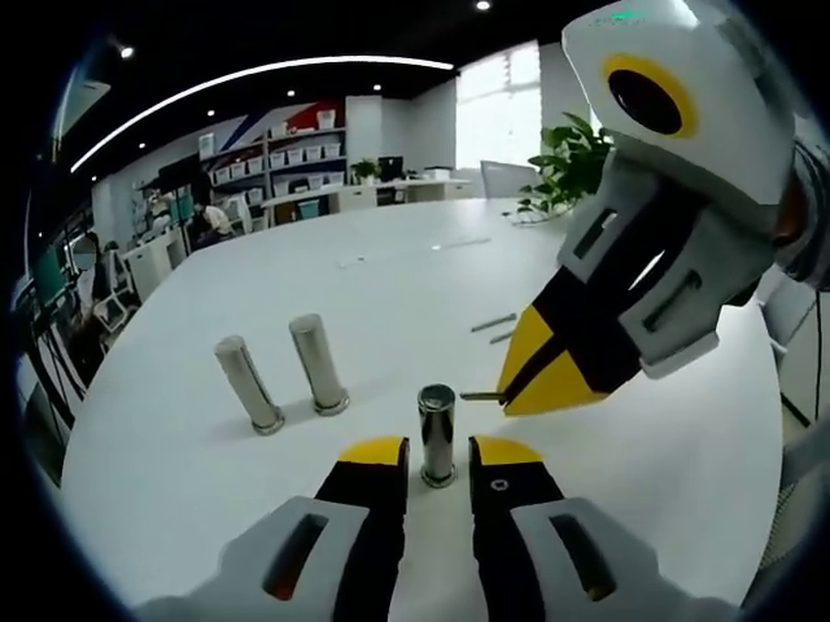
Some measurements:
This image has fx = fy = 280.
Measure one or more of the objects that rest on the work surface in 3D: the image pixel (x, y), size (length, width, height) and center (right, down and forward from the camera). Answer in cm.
- shiny metal cylinder: [436, 403], [1.4, 1.2, 6.3], [1.0, 6.0, 10.8] cm

